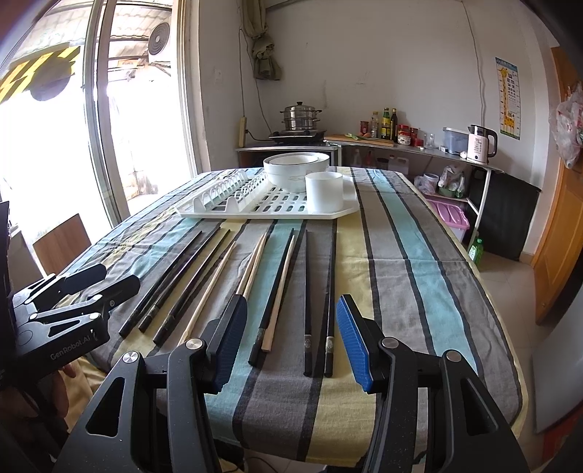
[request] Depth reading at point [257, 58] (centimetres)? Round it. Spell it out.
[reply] One hundred thirty-six centimetres.
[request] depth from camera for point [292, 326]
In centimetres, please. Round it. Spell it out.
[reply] Twenty centimetres.
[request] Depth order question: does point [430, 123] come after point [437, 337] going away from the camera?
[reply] Yes.
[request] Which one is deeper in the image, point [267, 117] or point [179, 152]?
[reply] Point [267, 117].
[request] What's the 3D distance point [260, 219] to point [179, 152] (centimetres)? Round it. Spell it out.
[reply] One hundred twenty-nine centimetres.
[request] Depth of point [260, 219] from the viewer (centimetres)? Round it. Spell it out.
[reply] Forty centimetres.
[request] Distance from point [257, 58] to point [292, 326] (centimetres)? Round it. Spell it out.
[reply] Two hundred centimetres.
